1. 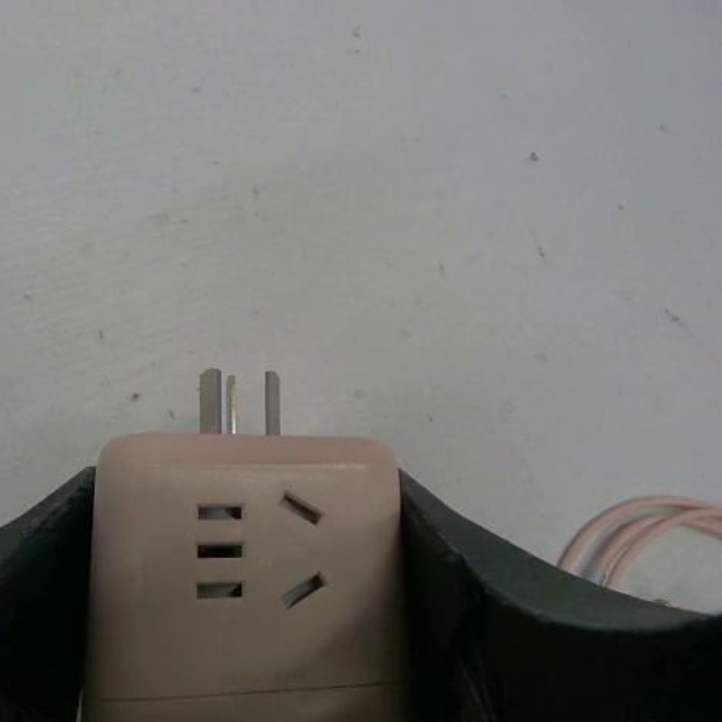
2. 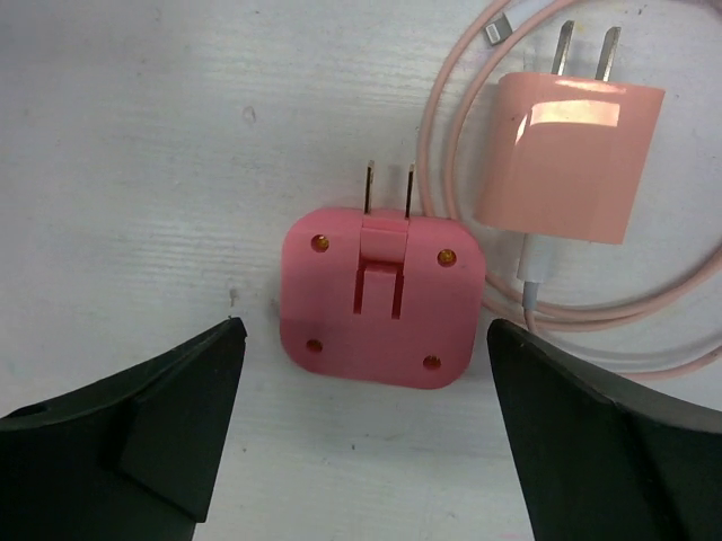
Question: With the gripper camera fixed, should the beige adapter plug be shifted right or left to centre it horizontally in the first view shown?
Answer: right

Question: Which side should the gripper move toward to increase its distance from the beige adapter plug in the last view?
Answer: left

